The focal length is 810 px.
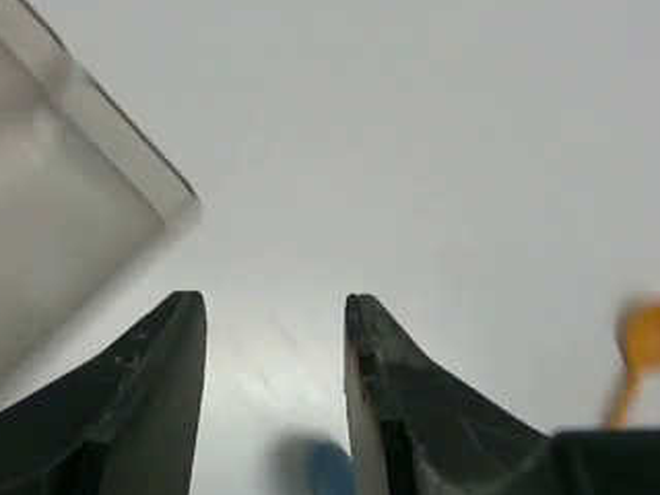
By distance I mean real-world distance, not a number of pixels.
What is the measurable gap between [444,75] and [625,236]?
15.2 cm

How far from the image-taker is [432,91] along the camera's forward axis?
0.45 meters

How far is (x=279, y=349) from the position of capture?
15.67 inches

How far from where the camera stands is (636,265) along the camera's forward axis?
496 mm

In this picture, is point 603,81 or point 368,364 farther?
point 603,81

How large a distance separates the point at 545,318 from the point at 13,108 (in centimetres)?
30.5

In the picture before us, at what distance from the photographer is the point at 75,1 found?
37.9cm

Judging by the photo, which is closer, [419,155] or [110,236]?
[110,236]

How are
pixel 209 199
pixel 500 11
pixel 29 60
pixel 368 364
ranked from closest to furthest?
1. pixel 368 364
2. pixel 29 60
3. pixel 209 199
4. pixel 500 11

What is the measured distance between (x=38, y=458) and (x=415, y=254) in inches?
14.54

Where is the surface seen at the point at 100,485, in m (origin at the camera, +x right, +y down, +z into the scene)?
(-0.022, 0.022, 0.075)

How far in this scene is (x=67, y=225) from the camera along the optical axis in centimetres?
36.4

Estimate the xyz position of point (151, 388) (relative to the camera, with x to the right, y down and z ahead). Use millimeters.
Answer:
(-22, 17, 100)

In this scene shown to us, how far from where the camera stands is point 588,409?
0.47 metres

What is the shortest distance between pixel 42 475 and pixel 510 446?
0.04m

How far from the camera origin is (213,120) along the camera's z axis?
399 millimetres

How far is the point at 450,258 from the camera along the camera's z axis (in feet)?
1.46

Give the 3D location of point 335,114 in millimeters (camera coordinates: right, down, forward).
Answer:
(3, -71, 426)

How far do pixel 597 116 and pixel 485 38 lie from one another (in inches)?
3.47

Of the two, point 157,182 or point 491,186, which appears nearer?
point 157,182

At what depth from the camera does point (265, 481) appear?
1.270 ft

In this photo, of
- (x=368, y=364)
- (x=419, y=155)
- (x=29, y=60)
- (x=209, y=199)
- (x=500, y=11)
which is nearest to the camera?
(x=368, y=364)

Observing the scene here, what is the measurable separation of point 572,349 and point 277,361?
0.18m
